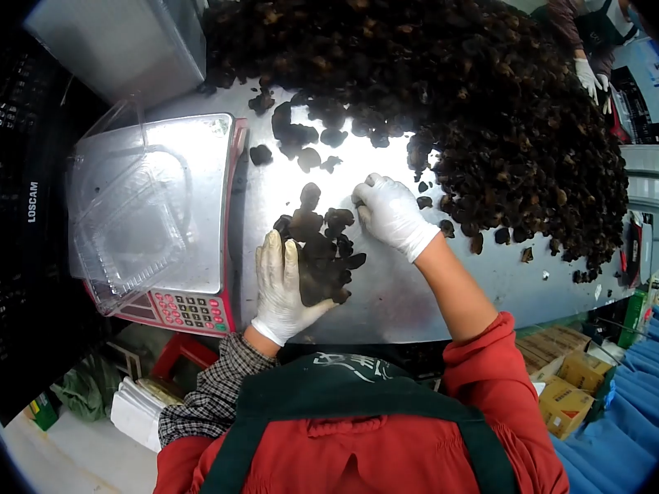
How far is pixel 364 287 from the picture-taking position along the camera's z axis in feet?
1.286

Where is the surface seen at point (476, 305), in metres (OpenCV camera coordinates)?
(0.176, 0.070, 0.261)

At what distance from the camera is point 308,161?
371mm

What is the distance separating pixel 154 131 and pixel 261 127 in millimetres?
173

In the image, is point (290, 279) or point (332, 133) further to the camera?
point (332, 133)

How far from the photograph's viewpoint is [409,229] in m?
0.300

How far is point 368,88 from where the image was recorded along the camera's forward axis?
1.095 feet

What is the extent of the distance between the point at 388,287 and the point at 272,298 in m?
0.188

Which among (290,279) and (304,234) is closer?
(290,279)

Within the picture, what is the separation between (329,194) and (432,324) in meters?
0.304

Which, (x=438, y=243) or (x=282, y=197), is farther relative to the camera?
(x=282, y=197)

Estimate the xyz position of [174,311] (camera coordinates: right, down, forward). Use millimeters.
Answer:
(-231, 96, 315)

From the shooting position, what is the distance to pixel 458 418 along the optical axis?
0.165 meters

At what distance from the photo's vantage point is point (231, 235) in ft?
1.208

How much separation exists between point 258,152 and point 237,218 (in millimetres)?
105

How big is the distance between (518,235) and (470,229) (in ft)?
0.442

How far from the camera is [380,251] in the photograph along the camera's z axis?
39.5 cm

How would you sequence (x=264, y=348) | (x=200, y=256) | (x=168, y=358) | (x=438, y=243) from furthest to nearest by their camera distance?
(x=168, y=358), (x=264, y=348), (x=438, y=243), (x=200, y=256)

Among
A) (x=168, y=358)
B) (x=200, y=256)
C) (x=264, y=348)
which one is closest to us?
(x=200, y=256)

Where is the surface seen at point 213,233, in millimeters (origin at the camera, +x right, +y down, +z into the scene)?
(-132, -16, 266)

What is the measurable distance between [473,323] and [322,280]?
21.4 cm

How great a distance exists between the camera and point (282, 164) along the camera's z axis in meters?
0.372

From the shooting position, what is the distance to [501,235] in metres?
0.415
